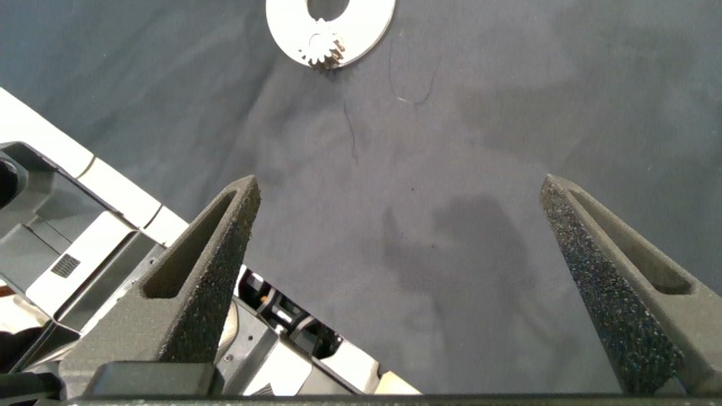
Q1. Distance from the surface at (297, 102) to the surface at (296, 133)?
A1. ~3.3cm

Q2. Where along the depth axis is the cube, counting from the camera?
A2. no cube visible

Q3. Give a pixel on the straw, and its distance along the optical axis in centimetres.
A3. not in the image

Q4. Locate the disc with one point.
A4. (366, 23)

